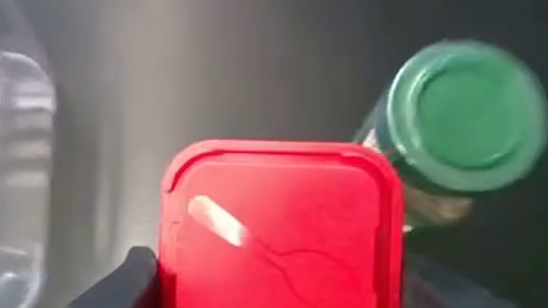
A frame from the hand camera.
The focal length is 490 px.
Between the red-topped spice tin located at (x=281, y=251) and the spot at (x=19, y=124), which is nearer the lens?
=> The red-topped spice tin located at (x=281, y=251).
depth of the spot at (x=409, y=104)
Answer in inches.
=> Around 5.2 in.
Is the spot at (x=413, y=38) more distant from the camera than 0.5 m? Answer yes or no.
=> No.
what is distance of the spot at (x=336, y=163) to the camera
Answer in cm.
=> Around 8.9 cm.
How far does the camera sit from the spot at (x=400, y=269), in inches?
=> Around 3.6 in.
